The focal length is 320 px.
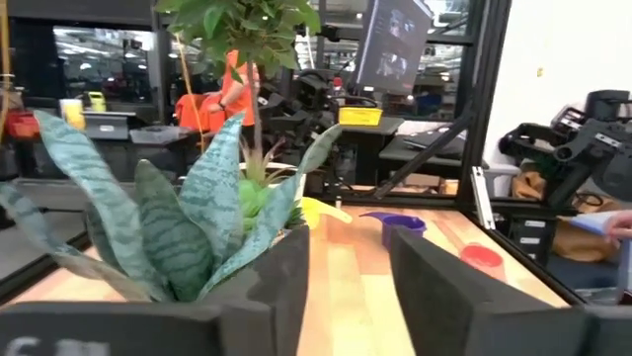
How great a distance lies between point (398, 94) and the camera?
4.248 ft

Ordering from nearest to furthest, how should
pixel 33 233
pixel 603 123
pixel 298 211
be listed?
pixel 33 233
pixel 298 211
pixel 603 123

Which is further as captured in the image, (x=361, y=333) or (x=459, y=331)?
(x=361, y=333)

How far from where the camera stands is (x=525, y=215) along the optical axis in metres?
0.78

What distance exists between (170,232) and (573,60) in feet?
9.47

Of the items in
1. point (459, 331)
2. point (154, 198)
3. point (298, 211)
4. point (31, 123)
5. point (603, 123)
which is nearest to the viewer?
point (459, 331)

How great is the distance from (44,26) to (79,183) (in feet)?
13.27

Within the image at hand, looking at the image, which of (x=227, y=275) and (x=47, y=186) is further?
(x=47, y=186)

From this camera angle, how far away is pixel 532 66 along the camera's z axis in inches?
94.16

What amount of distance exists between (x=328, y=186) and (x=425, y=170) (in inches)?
20.65

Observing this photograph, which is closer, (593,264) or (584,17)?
(593,264)

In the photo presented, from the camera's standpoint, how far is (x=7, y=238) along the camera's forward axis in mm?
2407

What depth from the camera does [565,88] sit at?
2260mm

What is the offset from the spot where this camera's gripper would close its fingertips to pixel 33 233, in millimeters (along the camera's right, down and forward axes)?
(-125, 2, 17)

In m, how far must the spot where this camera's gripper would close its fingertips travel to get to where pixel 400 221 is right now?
0.50

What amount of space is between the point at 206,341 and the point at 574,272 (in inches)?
57.13

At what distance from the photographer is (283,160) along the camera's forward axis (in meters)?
0.58

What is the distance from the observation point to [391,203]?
796mm

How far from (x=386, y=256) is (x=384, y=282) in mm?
85

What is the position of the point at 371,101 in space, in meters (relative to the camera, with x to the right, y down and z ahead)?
(0.187, -0.284, 1.127)

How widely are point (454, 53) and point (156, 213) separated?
3.76m

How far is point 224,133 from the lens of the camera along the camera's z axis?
0.23m

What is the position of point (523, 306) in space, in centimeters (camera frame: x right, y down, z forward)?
(3.7, 2.2, 5.7)

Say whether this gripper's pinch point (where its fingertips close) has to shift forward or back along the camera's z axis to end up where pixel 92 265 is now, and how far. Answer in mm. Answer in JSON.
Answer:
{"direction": "forward", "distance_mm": 34}

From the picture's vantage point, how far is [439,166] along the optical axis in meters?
1.14

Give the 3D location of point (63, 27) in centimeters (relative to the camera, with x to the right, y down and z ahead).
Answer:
(-245.8, -149.1, 304.8)

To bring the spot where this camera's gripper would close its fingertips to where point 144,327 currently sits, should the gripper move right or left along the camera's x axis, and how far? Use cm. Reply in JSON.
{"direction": "left", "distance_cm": 3.0}
